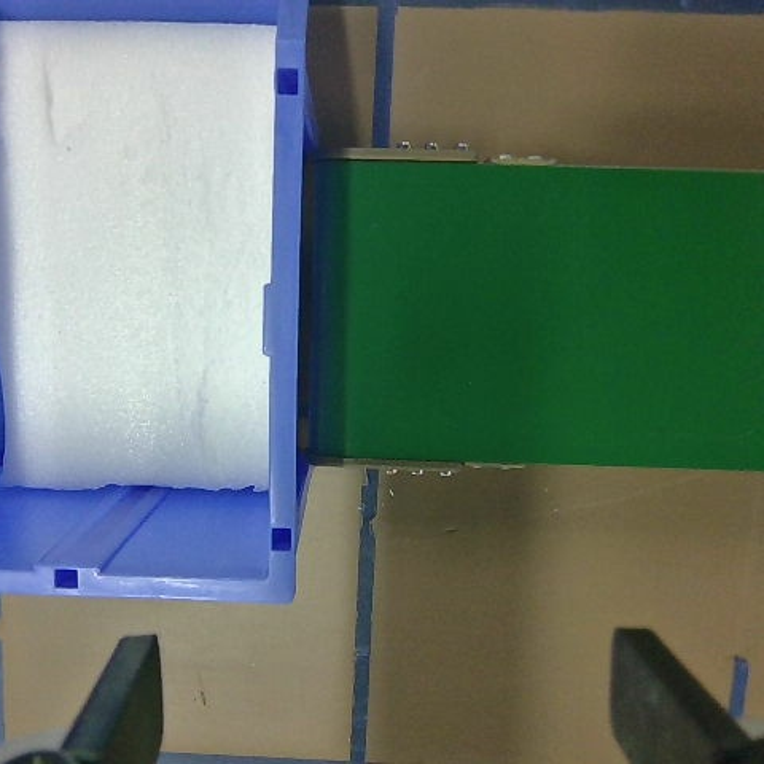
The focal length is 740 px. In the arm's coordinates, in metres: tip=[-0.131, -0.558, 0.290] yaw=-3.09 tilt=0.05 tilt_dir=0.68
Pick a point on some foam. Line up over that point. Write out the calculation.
Foam: at (129, 131)
Going straight down, the gripper lands at: (364, 441)
Offset right in the picture ~ -0.124 m
Offset up in the picture ~ 0.163 m
Picture right, in the arm's axes = (cos(yaw), sin(yaw)) = (cos(-3.09), sin(-3.09)) = (-0.999, -0.052)
Picture up, in the arm's axes = (-sin(yaw), cos(yaw)) = (0.052, -0.999)
Move = offset right * picture right + offset up * picture up = -0.124 * (-0.999, -0.052) + 0.163 * (0.052, -0.999) = (0.132, -0.156) m
Target = tip + move = (-0.131, -0.558) + (0.132, -0.156) = (0.001, -0.714) m
Distance to move = sqrt(0.132**2 + (-0.156)**2) = 0.204 m
Lined up before moving (within 0.02 m)? 0.204 >= 0.02, so no
